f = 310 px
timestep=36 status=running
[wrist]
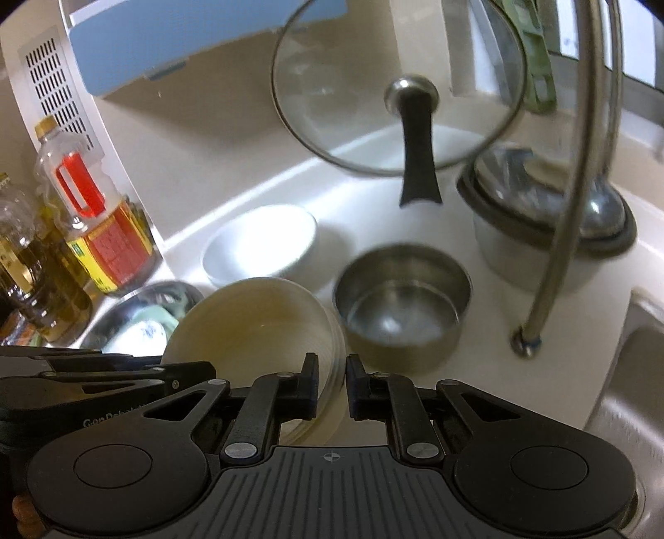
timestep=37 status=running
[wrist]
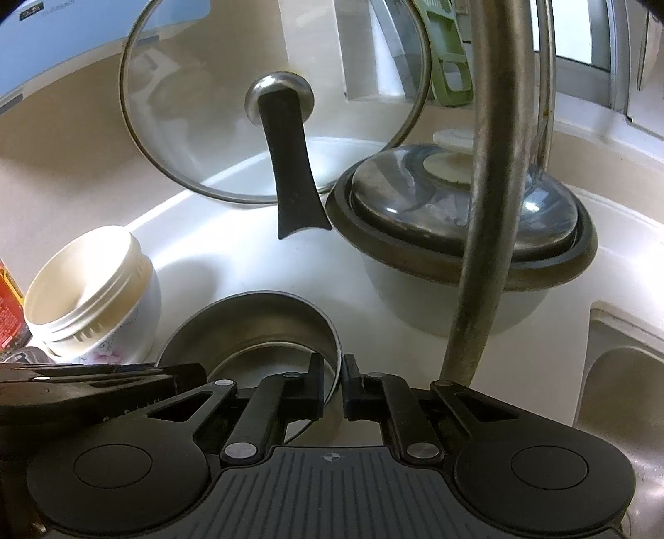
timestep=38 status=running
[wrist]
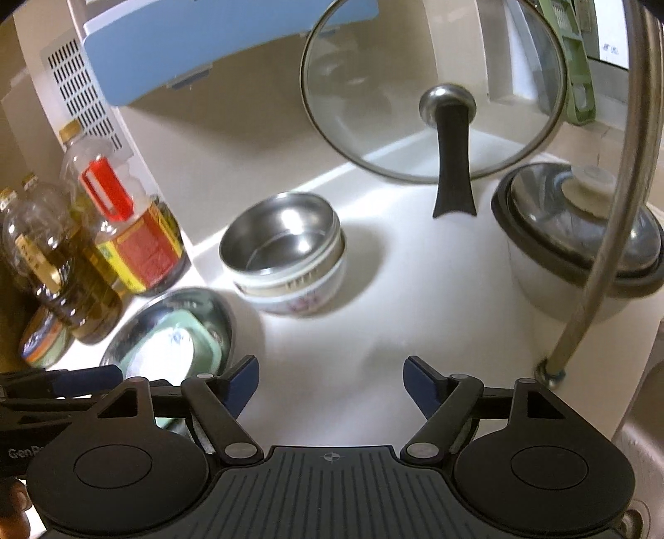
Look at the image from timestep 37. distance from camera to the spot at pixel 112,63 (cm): 20.3
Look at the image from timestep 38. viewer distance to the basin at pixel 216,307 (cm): 30.8
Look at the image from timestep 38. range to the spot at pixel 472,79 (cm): 36.5
